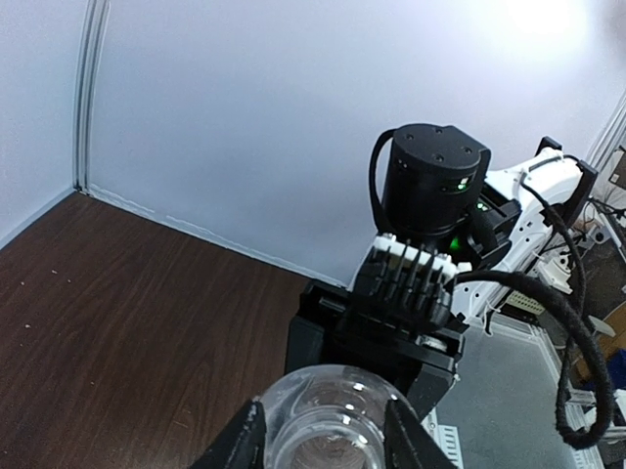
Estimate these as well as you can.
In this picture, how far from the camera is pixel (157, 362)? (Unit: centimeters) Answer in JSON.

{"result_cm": 38.3}

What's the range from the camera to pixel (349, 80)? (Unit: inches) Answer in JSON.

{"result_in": 19.7}

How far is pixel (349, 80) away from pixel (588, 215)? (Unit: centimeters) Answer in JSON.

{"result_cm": 58.5}

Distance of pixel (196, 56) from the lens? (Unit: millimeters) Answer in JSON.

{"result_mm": 489}

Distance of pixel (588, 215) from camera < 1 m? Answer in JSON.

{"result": true}

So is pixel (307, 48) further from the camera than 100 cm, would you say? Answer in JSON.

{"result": false}

